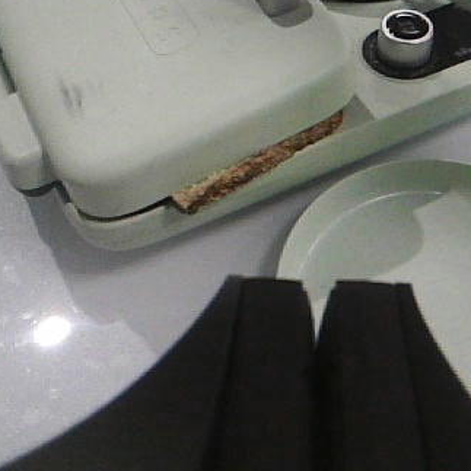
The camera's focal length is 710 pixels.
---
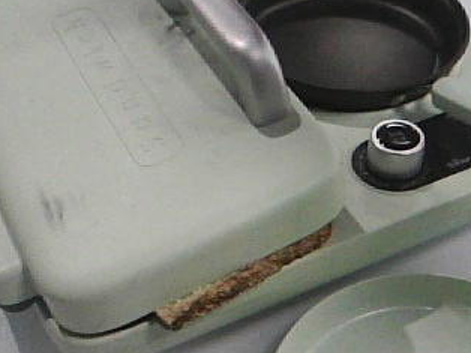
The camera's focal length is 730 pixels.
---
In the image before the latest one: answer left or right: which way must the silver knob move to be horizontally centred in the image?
left
